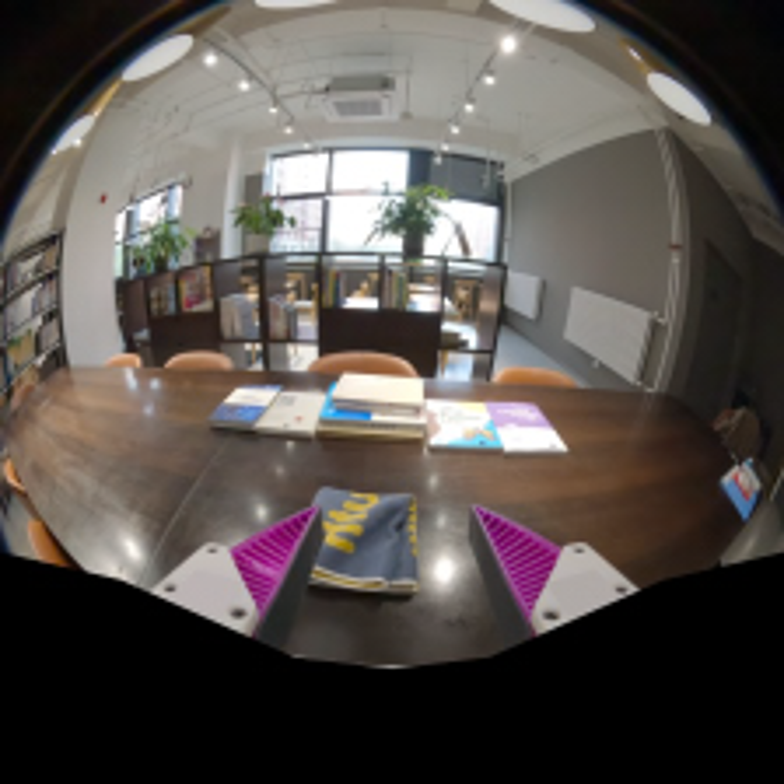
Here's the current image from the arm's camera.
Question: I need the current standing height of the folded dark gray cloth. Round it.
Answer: About 7 centimetres

